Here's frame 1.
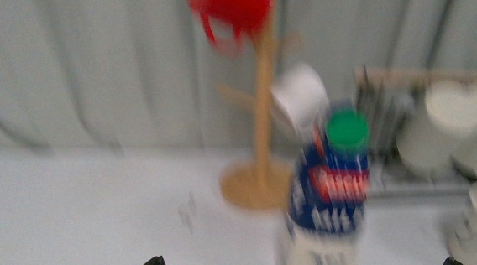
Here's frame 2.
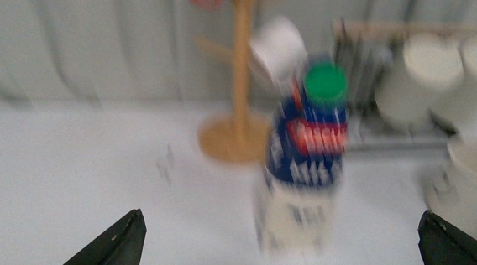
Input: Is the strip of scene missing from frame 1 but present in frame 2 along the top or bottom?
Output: Bottom
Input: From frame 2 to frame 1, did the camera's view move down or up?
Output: Up
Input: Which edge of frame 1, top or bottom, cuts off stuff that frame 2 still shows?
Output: Bottom
